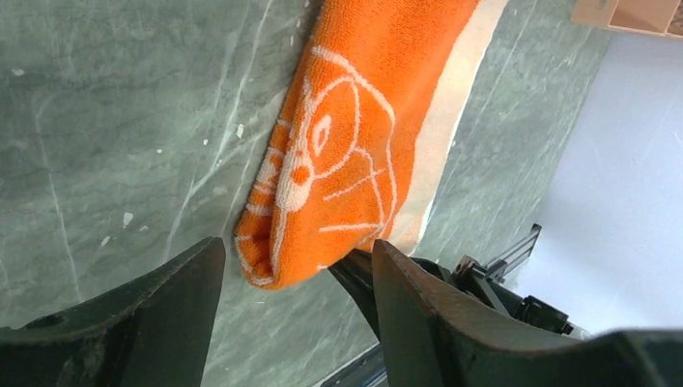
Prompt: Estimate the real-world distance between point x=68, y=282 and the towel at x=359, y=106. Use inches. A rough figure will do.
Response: 6 inches

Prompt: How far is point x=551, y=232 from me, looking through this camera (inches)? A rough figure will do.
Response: 34 inches

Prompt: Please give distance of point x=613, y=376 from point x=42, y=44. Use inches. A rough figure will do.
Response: 7 inches

